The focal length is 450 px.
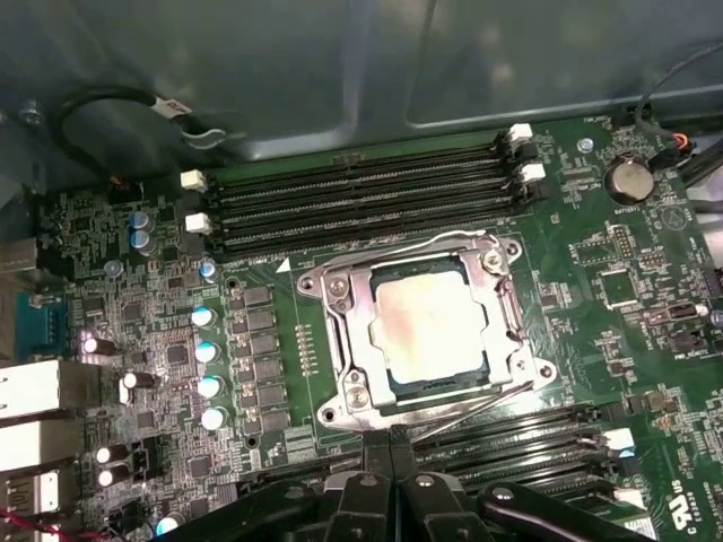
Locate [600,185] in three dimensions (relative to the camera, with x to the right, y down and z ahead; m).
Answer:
(0.117, -0.044, 0.217)

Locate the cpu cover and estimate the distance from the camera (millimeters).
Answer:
(339, 323), 189 millimeters

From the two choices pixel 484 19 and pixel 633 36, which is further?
pixel 633 36

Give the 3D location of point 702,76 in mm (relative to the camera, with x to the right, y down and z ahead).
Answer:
(166, -96, 214)

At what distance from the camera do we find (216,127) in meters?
0.187

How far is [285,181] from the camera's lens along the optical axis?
0.668 feet

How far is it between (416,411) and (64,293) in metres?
0.157

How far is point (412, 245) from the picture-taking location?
197 millimetres

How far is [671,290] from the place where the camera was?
8.07 inches

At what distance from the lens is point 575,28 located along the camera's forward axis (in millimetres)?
166

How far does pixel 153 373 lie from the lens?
18.4 centimetres

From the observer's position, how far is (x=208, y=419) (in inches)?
6.81

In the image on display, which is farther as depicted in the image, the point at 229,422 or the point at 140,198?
the point at 140,198

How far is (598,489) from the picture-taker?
0.569 ft

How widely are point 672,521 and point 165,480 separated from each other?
0.204 metres

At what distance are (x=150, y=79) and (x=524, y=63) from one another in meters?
0.144

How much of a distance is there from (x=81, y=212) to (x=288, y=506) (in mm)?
168
